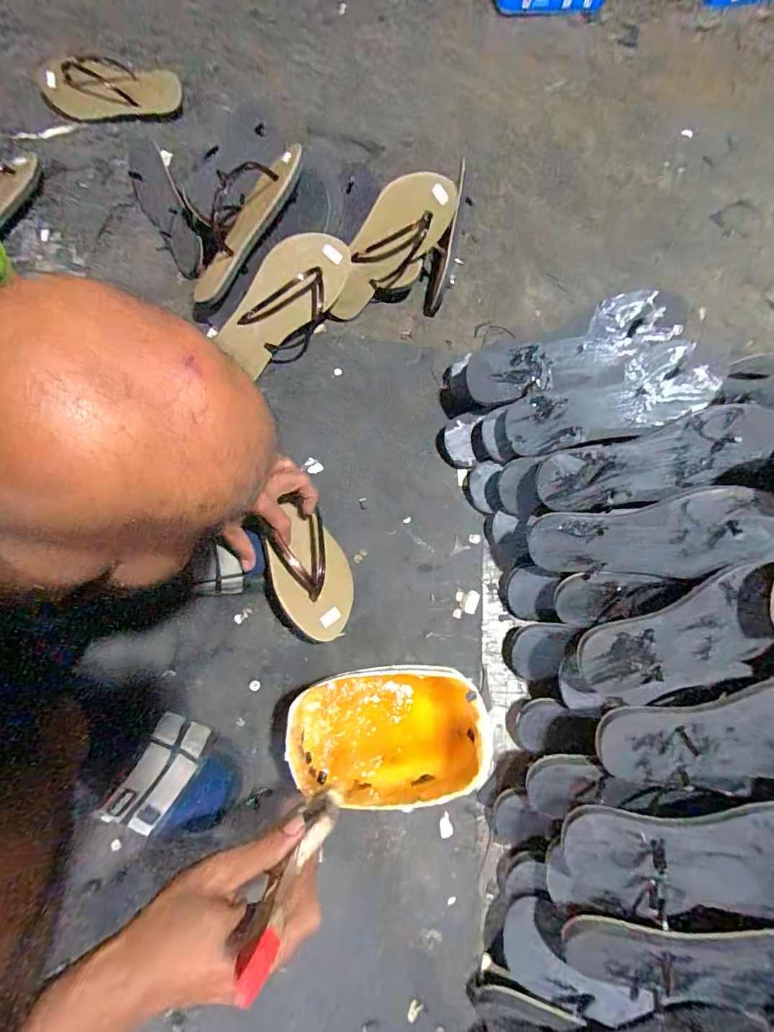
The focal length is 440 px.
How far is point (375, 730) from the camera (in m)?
0.434
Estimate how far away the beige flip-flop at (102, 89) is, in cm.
76.3
